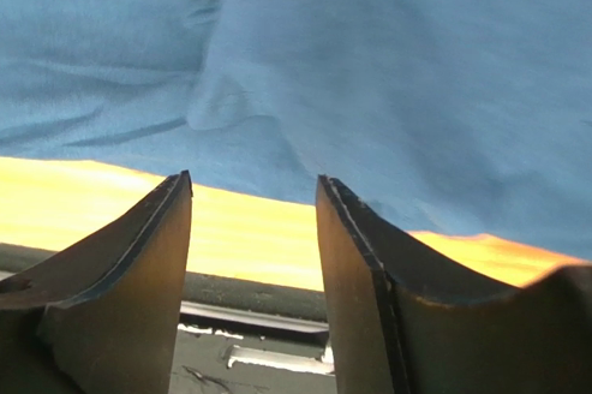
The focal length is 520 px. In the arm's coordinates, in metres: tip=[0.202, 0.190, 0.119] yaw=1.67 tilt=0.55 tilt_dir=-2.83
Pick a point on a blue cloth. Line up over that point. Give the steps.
Blue cloth: at (418, 19)
Going straight down, the gripper lands at: (277, 108)
Gap right in the picture ≈ 0.058 m
Gap up in the picture ≈ 0.036 m
Picture right, in the arm's axes = (cos(yaw), sin(yaw)) = (cos(1.67), sin(1.67)) = (-0.099, 0.995)
Picture up, in the arm's axes = (-sin(yaw), cos(yaw)) = (-0.995, -0.099)
Move = gap right × picture right + gap up × picture up = 0.058 × (-0.099, 0.995) + 0.036 × (-0.995, -0.099) = (-0.042, 0.054) m
Goal = tip + move = (0.202, 0.190) + (-0.042, 0.054) = (0.160, 0.244) m
Distance to move = √((-0.042)² + 0.054²) = 0.068 m
Lined up already (within 0.02 m)? 0.068 ≥ 0.02, so no
